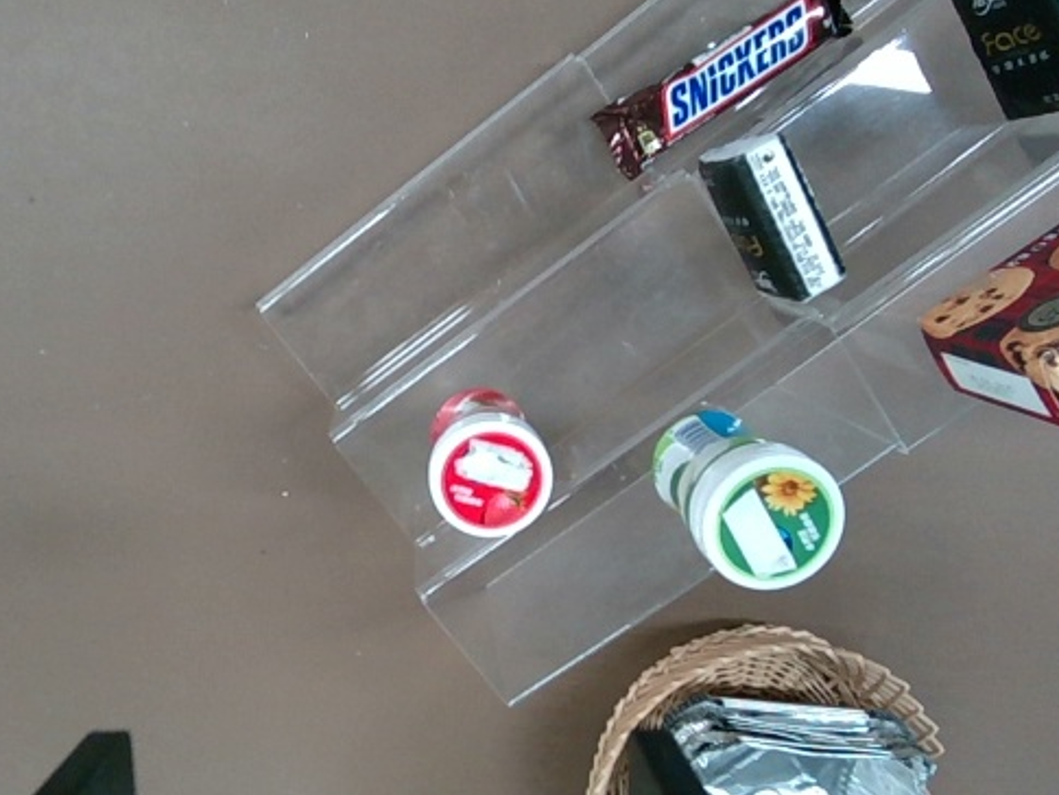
Suppose a detector swapped the horizontal pixel positions of the lid near (488, 466) and the yellow flower near (789, 490), with x growing rightward. Would the x-value it gives the lid near (488, 466) be too large or too small?
Answer: Too large.
After turning this image a quarter turn clockwise, is the yellow flower near (789, 490) below or above the lid near (488, 466)?
Answer: Below.
